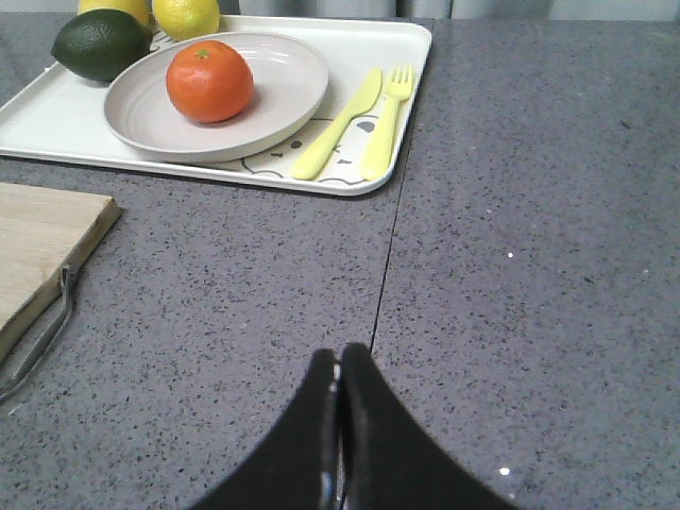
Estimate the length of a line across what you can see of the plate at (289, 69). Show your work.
Physical size ≈ 19.7 cm
Edges: (109, 125), (327, 70)
Apparent size = √((327 − 109)² + (125 − 70)²) = 225 px
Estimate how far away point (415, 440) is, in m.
0.076
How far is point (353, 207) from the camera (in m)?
0.385
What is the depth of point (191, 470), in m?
0.263
